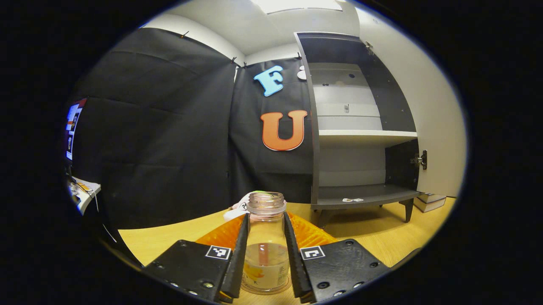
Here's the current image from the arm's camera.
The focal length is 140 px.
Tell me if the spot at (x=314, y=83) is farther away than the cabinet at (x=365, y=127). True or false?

True.

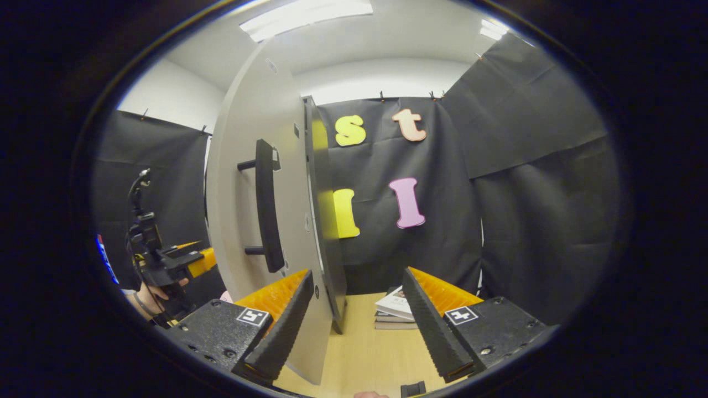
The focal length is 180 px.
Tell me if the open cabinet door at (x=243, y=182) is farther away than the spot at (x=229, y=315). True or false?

True.

